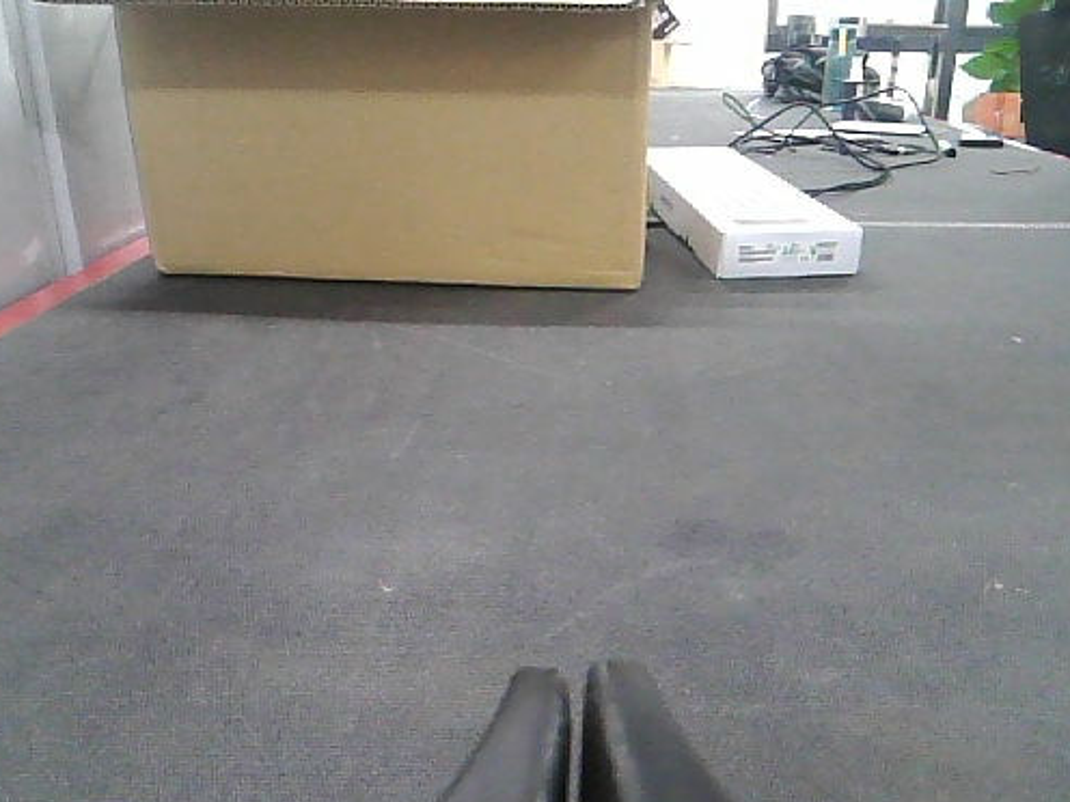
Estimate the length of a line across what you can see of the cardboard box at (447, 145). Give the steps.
True size ≈ 44.4 cm
Edge pixels: (134, 145), (646, 145)
Size in the image = 646 − 134 = 512 px
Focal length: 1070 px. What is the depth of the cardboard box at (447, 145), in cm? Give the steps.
Distance = focal length × true size ÷ size in the image = 1070 × 44.4 ÷ 512 = 92.8 cm
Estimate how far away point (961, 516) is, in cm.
55.7
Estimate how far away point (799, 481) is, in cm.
59.7
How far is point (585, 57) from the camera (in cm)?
89.3
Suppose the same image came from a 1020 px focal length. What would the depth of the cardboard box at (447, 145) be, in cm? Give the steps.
Distance = focal length × true size ÷ size in the image = 1020 × 44.4 ÷ 512 = 88.5 cm
